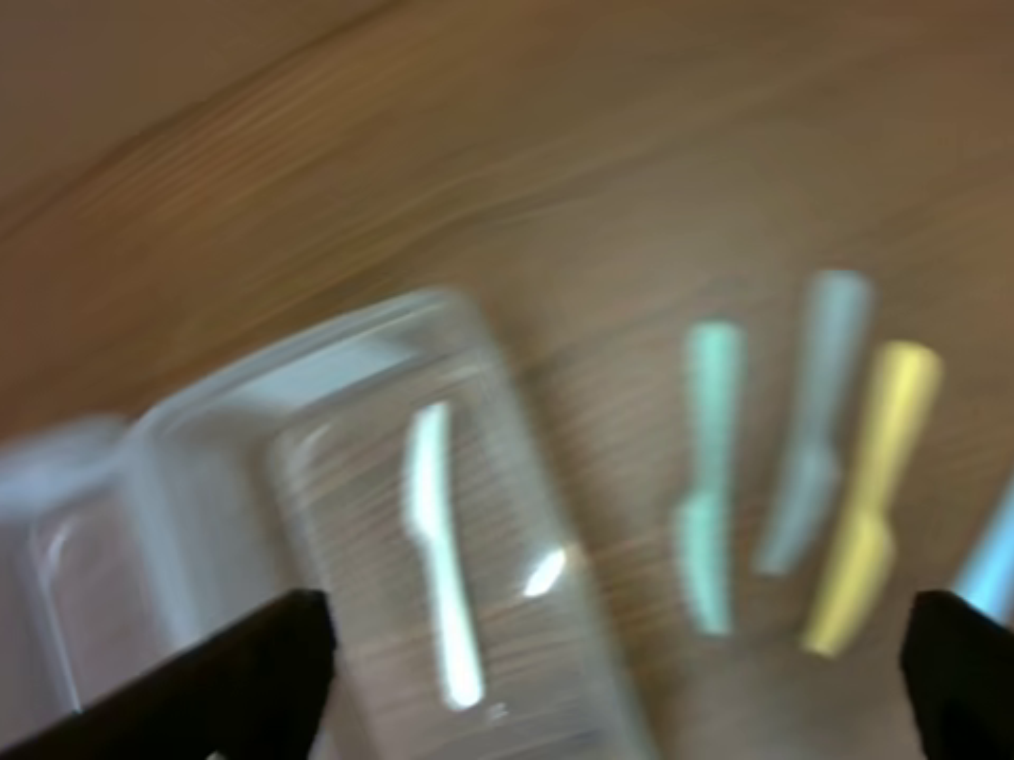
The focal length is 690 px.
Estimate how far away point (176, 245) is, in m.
0.452
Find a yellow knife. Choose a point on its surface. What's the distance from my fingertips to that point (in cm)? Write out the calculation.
Where the fingertips would meet: at (605, 628), depth ~ 9.5 cm
Yellow knife: at (905, 378), depth ~ 37.7 cm
Forward = object depth - fingertip depth = 37.7 - 9.5 = 28.2 cm
Right of the fingertips ~ 16.5 cm
Down from the fingertips ~ -3.4 cm
Distance = sqrt(forward**2 + right**2 + down**2) = sqrt(28.2**2 + 16.5**2 + (-3.4)**2) = 32.8 cm
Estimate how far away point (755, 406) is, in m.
0.388
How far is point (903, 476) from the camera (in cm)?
37.4
